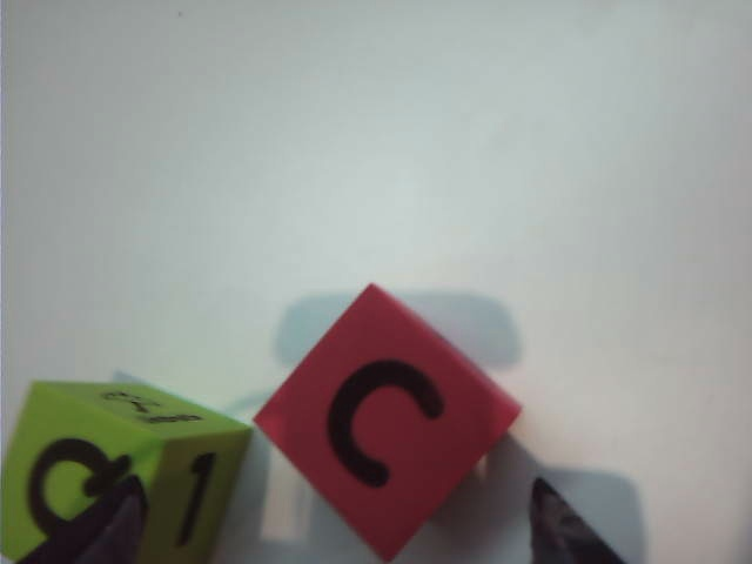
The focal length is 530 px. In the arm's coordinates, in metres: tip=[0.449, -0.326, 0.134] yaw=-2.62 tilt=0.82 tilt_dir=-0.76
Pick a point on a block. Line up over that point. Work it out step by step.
Block: pixel (384, 416)
Spot straight below the gripper: (392, 480)
Offset right in the picture: about -0.002 m
Offset up in the picture: about 0.015 m
Picture right, in the arm's axes = (cos(yaw), sin(yaw)) = (cos(-2.62), sin(-2.62)) = (-0.867, -0.498)
Picture up, in the arm's axes = (-sin(yaw), cos(yaw)) = (0.498, -0.867)
Move = offset right * picture right + offset up * picture up = -0.002 * (-0.867, -0.498) + 0.015 * (0.498, -0.867) = (0.009, -0.012) m
Target = tip + move = (0.449, -0.326) + (0.009, -0.012) = (0.458, -0.338) m
Distance to move = sqrt(0.009^2 + (-0.012)^2) = 0.015 m
Lined up already (within 0.02 m)? 0.015 < 0.02, so yes
